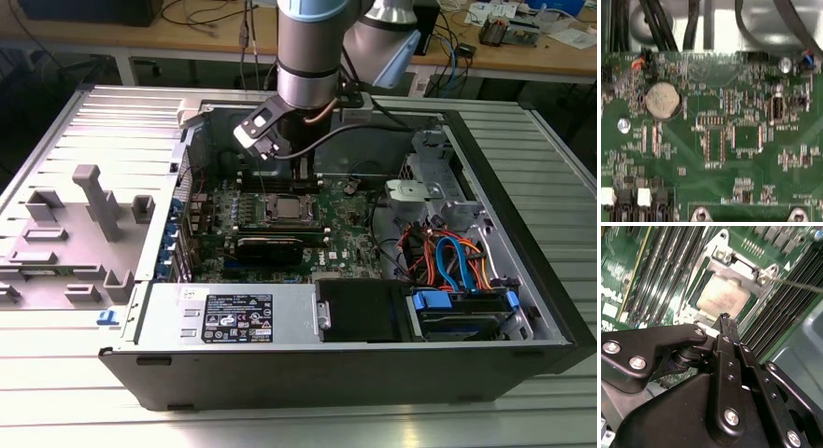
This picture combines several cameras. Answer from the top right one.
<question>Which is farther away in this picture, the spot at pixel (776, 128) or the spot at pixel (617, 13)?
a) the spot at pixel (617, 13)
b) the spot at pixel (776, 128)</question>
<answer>a) the spot at pixel (617, 13)</answer>
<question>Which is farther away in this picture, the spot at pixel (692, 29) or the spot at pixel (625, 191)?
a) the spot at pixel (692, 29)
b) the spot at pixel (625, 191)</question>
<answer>a) the spot at pixel (692, 29)</answer>
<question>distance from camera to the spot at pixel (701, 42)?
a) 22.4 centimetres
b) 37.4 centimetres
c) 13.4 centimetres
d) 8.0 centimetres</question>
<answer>a) 22.4 centimetres</answer>
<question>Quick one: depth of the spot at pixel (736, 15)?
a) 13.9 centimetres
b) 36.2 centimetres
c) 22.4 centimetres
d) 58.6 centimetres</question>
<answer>c) 22.4 centimetres</answer>
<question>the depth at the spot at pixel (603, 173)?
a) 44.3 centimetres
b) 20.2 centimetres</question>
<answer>b) 20.2 centimetres</answer>
